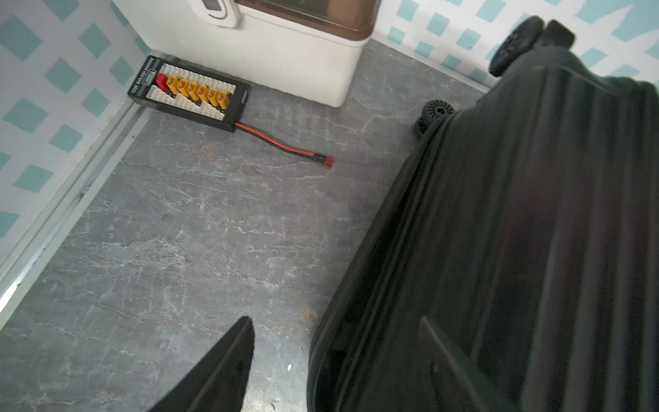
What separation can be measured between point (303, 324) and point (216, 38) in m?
0.35

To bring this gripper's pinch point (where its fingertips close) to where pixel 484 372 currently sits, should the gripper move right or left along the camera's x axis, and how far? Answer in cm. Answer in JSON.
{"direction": "right", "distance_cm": 7.7}

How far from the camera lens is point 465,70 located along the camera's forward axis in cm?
45.7

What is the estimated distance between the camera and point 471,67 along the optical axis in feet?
1.47

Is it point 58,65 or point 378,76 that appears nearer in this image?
point 58,65

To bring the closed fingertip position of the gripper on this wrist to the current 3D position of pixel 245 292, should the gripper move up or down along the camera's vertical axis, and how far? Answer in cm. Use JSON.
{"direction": "down", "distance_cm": 5.6}

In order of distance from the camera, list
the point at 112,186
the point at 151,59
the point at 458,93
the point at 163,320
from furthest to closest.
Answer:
the point at 458,93, the point at 151,59, the point at 112,186, the point at 163,320

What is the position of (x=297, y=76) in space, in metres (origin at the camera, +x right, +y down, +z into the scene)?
(-0.046, -0.157, 0.309)

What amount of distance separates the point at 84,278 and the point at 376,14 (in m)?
0.42

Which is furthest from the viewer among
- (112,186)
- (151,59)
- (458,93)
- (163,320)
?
(458,93)

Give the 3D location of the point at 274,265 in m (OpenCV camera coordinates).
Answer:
(-0.074, 0.079, 0.300)

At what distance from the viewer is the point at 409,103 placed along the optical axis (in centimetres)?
39.9

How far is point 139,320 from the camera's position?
263 mm

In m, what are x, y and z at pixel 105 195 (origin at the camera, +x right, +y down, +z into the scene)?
(-0.285, -0.007, 0.291)

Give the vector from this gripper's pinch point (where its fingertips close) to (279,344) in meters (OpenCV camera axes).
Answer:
(-0.063, 0.113, 0.185)

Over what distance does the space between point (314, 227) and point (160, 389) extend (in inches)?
9.39

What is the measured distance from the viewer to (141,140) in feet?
1.03

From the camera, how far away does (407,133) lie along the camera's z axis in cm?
38.3

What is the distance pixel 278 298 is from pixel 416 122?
0.33 meters

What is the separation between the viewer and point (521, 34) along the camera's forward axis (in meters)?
0.21

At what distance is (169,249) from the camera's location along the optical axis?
0.937 feet

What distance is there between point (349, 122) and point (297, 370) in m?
0.33

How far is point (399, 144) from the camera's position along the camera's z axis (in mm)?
375

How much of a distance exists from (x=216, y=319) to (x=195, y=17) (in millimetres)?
331

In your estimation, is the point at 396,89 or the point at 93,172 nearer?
the point at 93,172

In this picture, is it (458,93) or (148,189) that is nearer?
(148,189)

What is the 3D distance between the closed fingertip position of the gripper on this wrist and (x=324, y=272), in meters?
0.22
